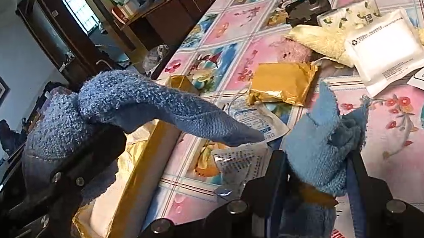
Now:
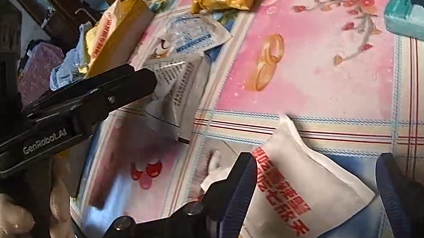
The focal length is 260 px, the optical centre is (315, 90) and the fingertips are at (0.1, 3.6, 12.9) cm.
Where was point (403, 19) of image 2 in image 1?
out of view
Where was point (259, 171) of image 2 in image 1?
out of view
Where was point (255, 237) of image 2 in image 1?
out of view
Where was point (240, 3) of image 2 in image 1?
[294, 99]
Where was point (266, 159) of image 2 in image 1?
[340, 236]
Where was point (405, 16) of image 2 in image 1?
out of view
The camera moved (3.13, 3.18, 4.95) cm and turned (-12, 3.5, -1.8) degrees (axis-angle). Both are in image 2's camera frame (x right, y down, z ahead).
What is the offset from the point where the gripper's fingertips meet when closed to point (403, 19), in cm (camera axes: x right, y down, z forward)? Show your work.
In image 1: out of view, so can't triangulate
Estimated depth: about 15.4 cm
Right of the camera: about 5.5 cm
Down from the camera: about -4.5 cm
Offset = (right, down, depth) - fingertips = (5.5, -4.5, 15.4) - (0.1, 3.6, 12.9) = (5.4, -8.1, 2.5) cm
Is that point where the fingertips would close? no
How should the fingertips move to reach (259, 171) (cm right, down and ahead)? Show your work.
In image 1: out of view, so can't triangulate
Estimated depth: about 13.4 cm
Right of the camera: about -3.0 cm
Down from the camera: about 4.4 cm
Offset = (right, down, depth) - fingertips = (-3.0, 4.4, 13.4) - (0.1, 3.6, 12.9) = (-3.1, 0.8, 0.5) cm
Is that point where the fingertips would close? maybe
